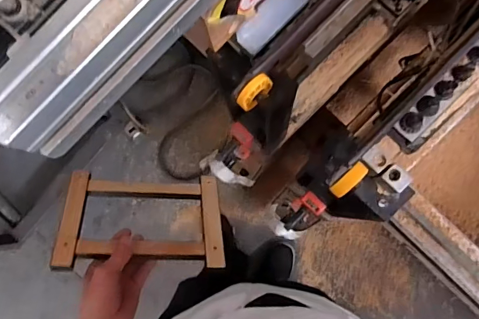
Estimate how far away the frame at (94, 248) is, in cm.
64.4
